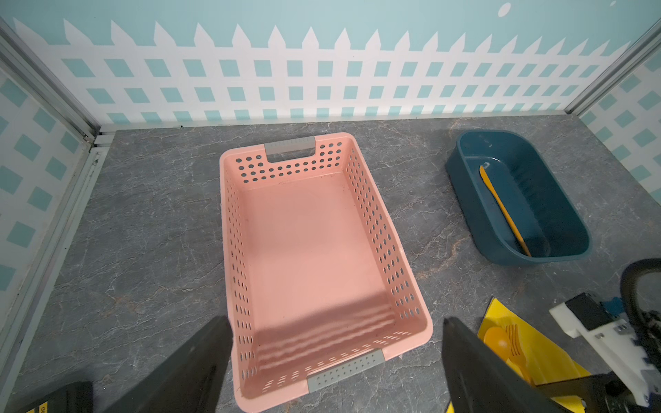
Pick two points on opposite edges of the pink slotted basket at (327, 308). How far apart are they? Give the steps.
True size ~ 30.0 cm
Opposite edges: (250, 146), (341, 379)
Apparent size = sqrt((341 - 250)**2 + (379 - 146)**2) = 250 px
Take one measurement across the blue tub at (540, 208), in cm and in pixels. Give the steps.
True size ~ 18.2 cm
Opposite edges: (469, 228), (553, 176)
Apparent size = sqrt((553 - 469)**2 + (228 - 176)**2) = 99 px
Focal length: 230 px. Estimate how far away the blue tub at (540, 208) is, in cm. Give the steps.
Distance from the camera = focal length * true size / apparent size = 230 * 18.2 / 99 = 42.3 cm
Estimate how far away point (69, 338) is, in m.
0.284
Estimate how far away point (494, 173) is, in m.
0.485
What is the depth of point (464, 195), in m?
0.416
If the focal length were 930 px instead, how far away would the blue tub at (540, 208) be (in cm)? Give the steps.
Distance from the camera = focal length * true size / apparent size = 930 * 18.2 / 99 = 171.0 cm
